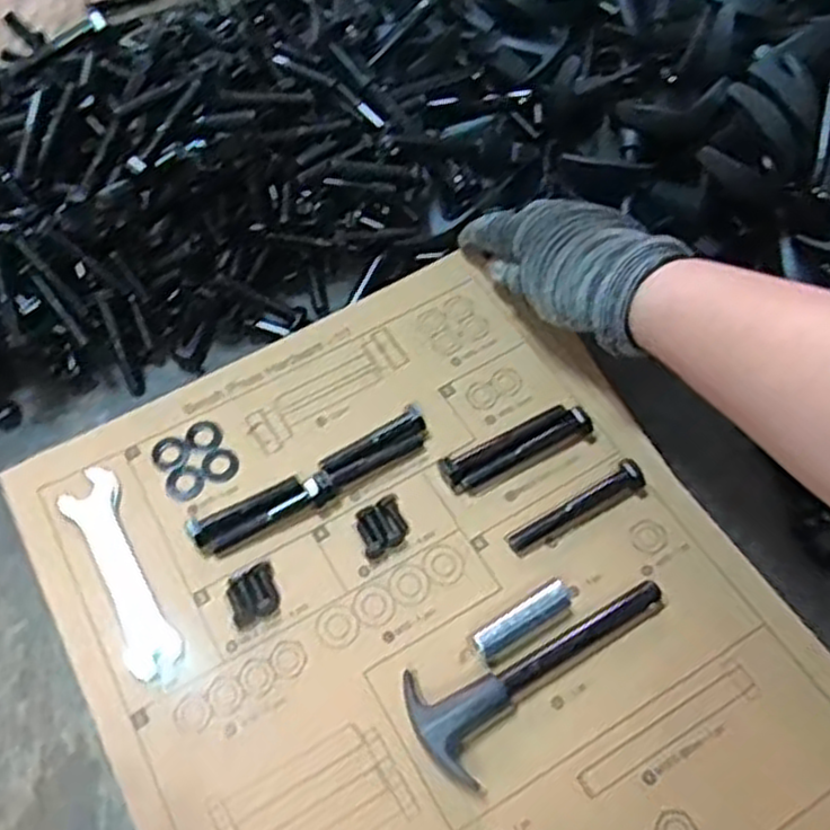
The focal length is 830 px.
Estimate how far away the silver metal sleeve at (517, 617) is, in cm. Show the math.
Edges: (476, 656), (572, 587)
True size across the view ≈ 5.5 cm
Size in the image = √((572 - 476)² + (656 - 587)²) = 118 px
Distance = focal length × true size / size in the image = 830 × 5.5 / 118 = 38.7 cm
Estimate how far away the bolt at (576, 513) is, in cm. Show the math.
Edges: (515, 553), (641, 469)
True size across the view ≈ 7.5 cm
Size in the image = √((641 - 515)² + (553 - 469)²) = 151 px
Distance = focal length × true size / size in the image = 830 × 7.5 / 151 = 41.2 cm
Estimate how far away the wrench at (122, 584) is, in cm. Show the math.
Edges: (85, 471), (169, 670)
True size across the view ≈ 10.7 cm
Size in the image = √((169 - 85)² + (670 - 471)²) = 216 px
Distance = focal length × true size / size in the image = 830 × 10.7 / 216 = 41.1 cm
